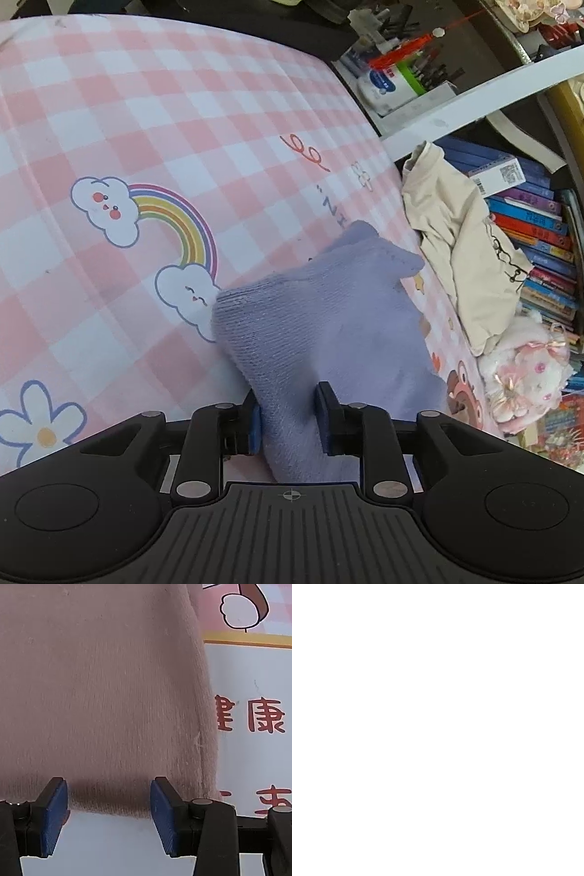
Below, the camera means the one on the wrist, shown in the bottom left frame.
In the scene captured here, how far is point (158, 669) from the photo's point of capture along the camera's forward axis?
0.21 meters

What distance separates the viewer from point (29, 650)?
0.23 metres

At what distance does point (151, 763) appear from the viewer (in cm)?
18.3

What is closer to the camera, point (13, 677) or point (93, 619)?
point (13, 677)

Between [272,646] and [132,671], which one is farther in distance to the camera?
[272,646]

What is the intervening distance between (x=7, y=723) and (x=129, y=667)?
79mm

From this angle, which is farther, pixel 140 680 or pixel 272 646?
pixel 272 646

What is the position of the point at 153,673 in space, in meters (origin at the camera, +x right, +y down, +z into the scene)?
(0.004, -0.033, 0.213)

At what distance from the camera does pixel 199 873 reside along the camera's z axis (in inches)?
2.64

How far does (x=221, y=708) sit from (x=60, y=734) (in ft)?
0.34

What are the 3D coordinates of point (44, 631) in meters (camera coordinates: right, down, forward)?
(-0.068, -0.067, 0.237)

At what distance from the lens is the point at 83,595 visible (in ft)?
0.84

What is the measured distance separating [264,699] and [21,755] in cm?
15.6

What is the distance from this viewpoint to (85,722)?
0.650 feet

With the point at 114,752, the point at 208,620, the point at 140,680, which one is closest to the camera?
the point at 114,752

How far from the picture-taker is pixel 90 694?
0.680 feet

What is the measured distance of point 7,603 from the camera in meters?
0.25

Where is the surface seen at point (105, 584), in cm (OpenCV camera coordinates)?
(-3.0, -11.1, 26.4)

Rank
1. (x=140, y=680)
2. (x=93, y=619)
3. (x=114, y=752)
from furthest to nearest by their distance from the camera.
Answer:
1. (x=93, y=619)
2. (x=140, y=680)
3. (x=114, y=752)

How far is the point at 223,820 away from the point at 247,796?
11.9 cm

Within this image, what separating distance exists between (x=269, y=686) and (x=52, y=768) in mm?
152

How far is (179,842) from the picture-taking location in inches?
3.71

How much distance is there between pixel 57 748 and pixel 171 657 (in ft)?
0.28
